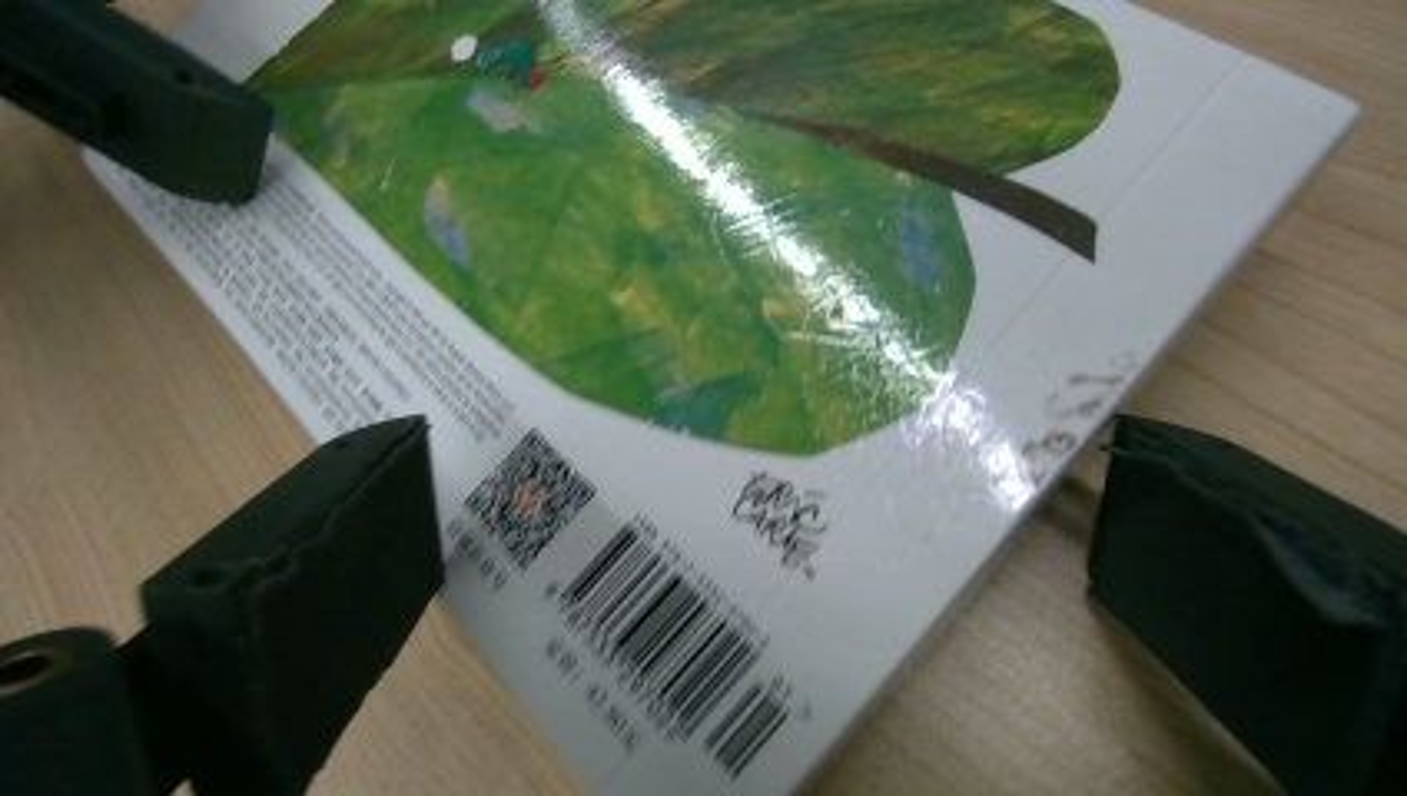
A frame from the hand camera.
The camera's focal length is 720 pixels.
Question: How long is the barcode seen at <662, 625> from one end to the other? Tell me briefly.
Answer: I'd put the barcode seen at <662, 625> at 2.1 cm.

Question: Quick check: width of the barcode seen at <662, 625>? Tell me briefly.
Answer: Somewhere near 1.4 cm.

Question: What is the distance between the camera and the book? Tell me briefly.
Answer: About 9.2 cm.

